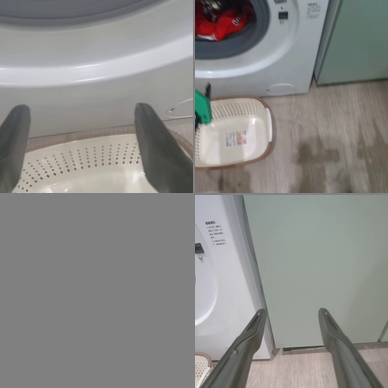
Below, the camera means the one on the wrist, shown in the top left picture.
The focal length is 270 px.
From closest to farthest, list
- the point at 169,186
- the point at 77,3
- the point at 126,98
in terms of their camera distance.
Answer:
1. the point at 169,186
2. the point at 77,3
3. the point at 126,98

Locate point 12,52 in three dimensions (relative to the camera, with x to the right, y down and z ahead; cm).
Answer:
(-8.8, -4.7, 27.6)

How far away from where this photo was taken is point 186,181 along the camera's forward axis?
74 millimetres

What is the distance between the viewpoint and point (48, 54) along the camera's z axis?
290 mm

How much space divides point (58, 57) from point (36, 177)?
25.1cm

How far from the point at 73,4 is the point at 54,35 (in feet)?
0.139

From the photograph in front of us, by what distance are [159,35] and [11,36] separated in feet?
0.503

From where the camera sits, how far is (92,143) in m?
0.402

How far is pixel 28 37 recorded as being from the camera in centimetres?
26.1

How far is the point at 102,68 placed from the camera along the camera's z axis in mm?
315

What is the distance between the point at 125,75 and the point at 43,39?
107 millimetres

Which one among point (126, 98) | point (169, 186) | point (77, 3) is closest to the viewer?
point (169, 186)

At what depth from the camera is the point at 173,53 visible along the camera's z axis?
0.301 metres

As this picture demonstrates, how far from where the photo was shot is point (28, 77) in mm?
305

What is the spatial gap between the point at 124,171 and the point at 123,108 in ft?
0.507

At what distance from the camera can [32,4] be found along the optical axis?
0.753 ft

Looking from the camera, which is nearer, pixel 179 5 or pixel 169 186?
pixel 169 186

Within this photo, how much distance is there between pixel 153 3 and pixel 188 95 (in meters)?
0.203

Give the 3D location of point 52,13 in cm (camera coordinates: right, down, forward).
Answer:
(-4.0, -7.5, 23.8)

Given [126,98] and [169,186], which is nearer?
[169,186]

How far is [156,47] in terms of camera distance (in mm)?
300

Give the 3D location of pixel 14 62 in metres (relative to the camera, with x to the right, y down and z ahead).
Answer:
(-0.091, -0.037, 0.293)
